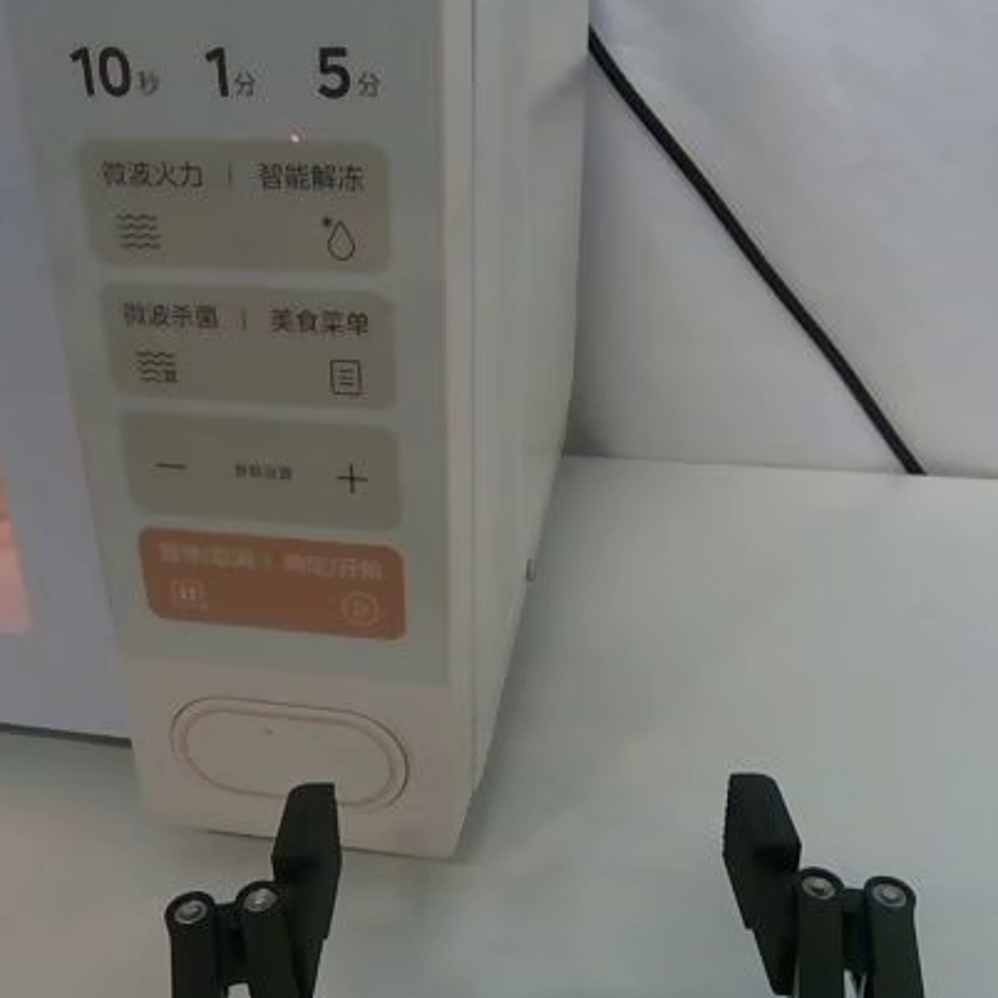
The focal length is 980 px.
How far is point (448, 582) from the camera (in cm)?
20.3
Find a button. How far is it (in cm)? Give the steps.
Location: (256, 750)
Endpoints: (171, 739), (405, 767)
Size in the image = sqrt((405 - 171)^2 + (767 - 739)^2) = 236 px
True size ≈ 5.7 cm
Depth = focal length * true size / size in the image = 980 * 5.7 / 236 = 23.7 cm
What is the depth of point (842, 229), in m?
0.434
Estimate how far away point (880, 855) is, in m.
0.261
